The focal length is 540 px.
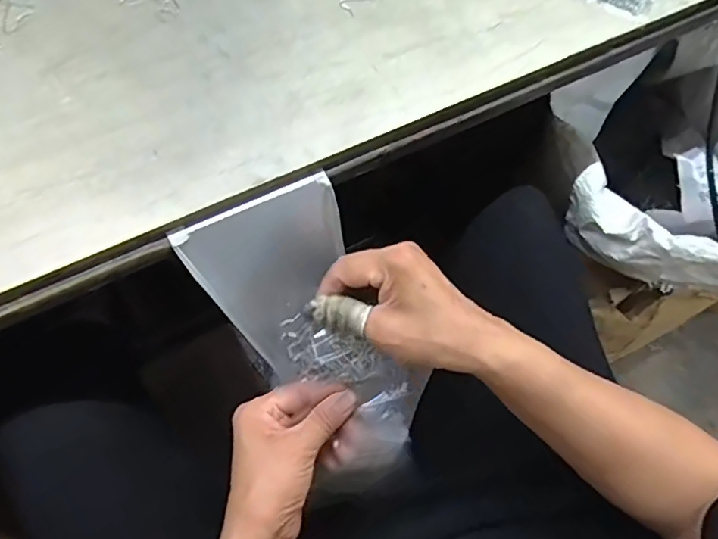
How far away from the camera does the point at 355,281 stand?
349 millimetres

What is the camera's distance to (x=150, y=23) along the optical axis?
1.386 feet

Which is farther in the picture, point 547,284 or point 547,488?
point 547,284

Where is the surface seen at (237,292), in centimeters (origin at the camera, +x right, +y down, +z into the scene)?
(-8.9, 1.7, 39.8)

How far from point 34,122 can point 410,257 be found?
28.5 cm

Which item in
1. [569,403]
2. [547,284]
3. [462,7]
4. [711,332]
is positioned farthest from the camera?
[711,332]

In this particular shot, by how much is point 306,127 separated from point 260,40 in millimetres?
87

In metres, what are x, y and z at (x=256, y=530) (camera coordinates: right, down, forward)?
(-0.064, 0.162, 0.339)

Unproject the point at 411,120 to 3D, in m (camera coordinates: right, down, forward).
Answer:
(0.039, -0.110, 0.404)

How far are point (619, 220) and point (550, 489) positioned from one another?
0.893 feet

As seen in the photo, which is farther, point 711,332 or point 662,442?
point 711,332

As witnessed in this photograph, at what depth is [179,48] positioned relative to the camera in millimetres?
416

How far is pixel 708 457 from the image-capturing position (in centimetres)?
35.1

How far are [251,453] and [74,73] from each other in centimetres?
30.3

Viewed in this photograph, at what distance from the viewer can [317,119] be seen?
1.307ft

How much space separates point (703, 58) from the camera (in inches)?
23.96

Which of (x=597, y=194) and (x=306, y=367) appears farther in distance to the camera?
(x=597, y=194)

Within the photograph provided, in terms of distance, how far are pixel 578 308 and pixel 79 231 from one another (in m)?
0.42

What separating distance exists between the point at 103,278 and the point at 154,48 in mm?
180

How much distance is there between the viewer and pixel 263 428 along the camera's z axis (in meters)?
0.37

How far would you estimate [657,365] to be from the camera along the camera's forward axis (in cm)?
113.3

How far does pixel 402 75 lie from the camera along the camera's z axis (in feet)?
1.36

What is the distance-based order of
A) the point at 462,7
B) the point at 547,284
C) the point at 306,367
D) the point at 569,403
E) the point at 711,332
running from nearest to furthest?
the point at 569,403
the point at 306,367
the point at 462,7
the point at 547,284
the point at 711,332
